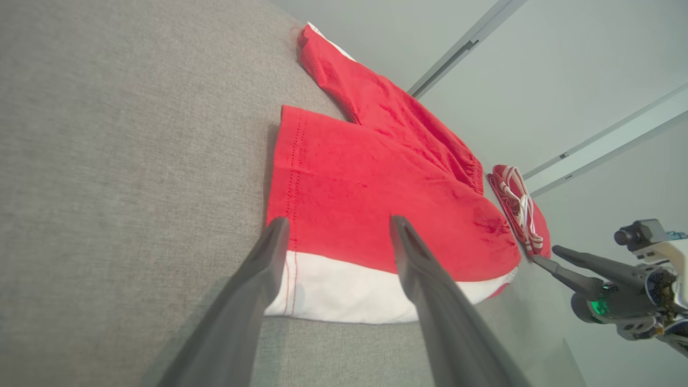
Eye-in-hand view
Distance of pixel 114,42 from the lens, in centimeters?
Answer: Roughly 15.5 centimeters from the viewpoint.
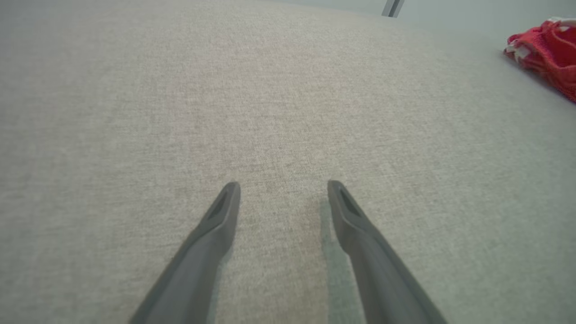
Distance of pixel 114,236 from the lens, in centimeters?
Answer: Roughly 8.5 centimeters from the viewpoint.
